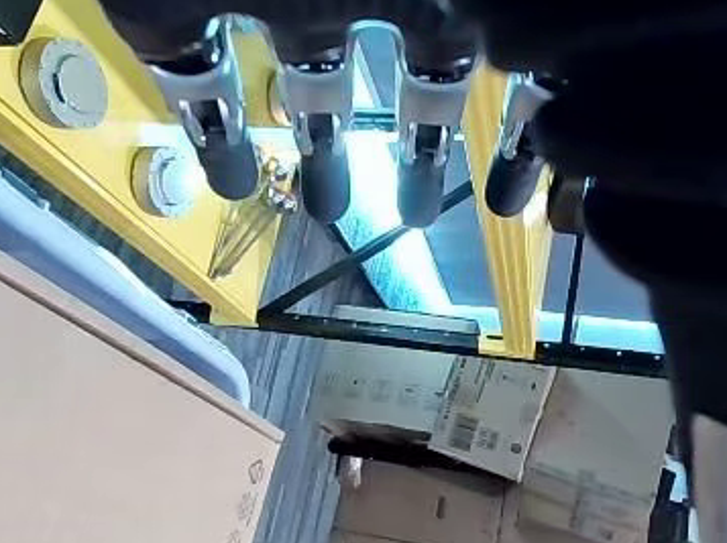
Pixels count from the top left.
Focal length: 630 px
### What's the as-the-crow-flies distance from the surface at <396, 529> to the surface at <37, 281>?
Looks like 182 cm.

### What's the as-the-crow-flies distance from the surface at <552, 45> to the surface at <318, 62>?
Looks like 8 cm.

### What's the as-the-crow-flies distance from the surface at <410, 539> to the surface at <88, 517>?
Looks like 173 cm.

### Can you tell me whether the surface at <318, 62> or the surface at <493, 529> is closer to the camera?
Should be the surface at <318, 62>.

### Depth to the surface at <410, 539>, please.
Approximately 190 cm.

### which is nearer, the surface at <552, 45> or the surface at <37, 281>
Looks like the surface at <552, 45>.

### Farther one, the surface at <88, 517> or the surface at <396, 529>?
The surface at <396, 529>, by depth.

